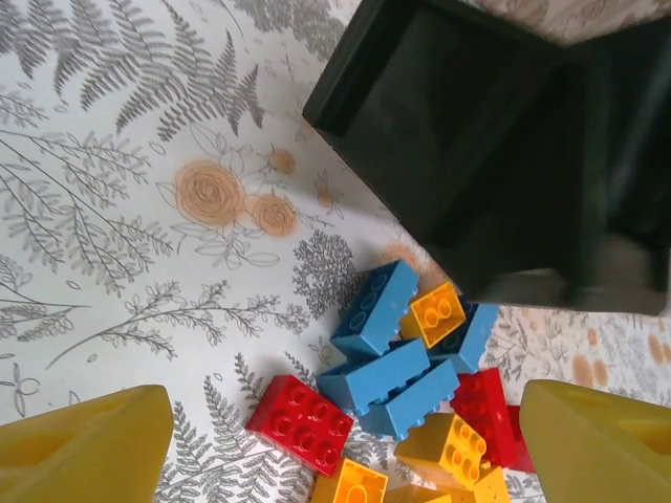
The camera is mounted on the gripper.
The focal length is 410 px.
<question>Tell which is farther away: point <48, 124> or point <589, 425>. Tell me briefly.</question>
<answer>Looks like point <48, 124>.</answer>
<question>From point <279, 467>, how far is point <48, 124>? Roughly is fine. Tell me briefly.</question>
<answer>Around 21cm, point to point.</answer>
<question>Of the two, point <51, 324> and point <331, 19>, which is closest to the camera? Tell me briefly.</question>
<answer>Point <51, 324> is closest.</answer>
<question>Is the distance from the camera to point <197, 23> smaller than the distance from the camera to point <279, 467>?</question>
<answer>no</answer>
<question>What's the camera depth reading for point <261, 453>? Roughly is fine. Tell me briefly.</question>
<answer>The camera is 21cm from point <261, 453>.</answer>
